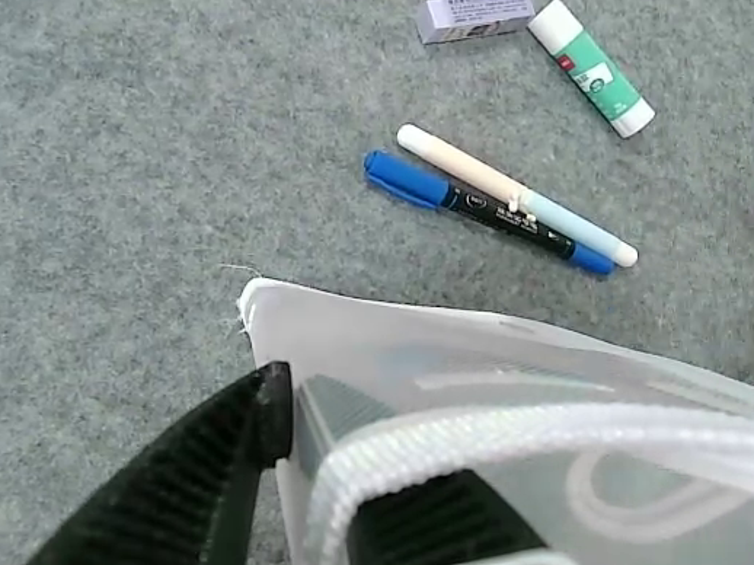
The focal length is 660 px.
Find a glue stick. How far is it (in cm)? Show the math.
Location: (558, 29)
Opposite edges: (542, 11), (641, 129)
Span in the image = sqrt((641 - 542)^2 + (129 - 11)^2) = 154 px
Real span ≈ 7.7 cm
Distance = focal length * real span / span in the image = 660 * 7.7 / 154 = 33.0 cm
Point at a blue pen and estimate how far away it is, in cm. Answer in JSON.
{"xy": [396, 175], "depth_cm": 29.3}
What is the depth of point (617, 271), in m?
0.328
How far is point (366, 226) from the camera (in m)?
0.290
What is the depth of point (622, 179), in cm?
33.3
